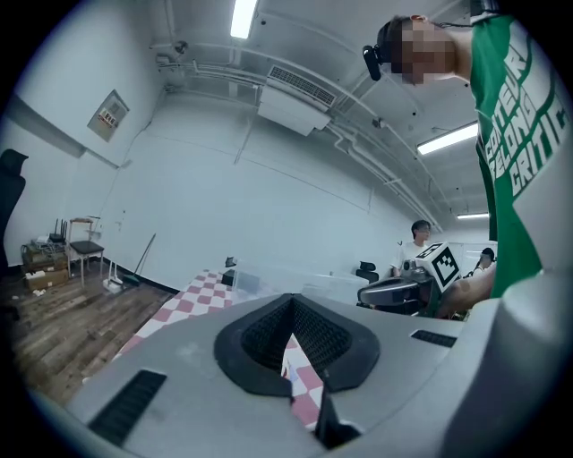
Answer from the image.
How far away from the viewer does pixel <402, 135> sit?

188 cm

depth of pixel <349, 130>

173 cm

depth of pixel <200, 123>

155 cm

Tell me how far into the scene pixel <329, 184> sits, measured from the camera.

228 cm

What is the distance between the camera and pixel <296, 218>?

207 cm

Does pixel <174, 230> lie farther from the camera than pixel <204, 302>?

Yep

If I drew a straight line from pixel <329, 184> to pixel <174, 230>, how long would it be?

251 cm

